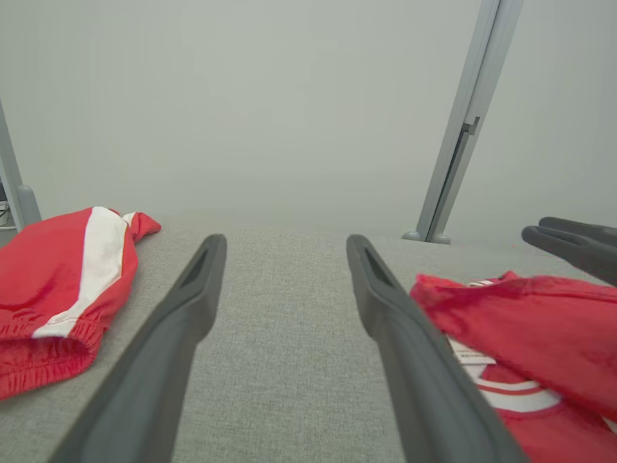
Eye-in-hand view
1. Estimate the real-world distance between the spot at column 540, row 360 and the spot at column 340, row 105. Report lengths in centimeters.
About 51.8 centimeters
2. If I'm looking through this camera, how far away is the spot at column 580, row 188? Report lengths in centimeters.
About 65.7 centimeters
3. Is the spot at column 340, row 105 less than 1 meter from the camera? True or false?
True
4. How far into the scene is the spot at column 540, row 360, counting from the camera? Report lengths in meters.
About 0.223 meters
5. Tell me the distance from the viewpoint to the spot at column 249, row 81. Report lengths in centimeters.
About 59.4 centimeters
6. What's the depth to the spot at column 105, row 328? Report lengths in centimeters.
About 22.3 centimeters
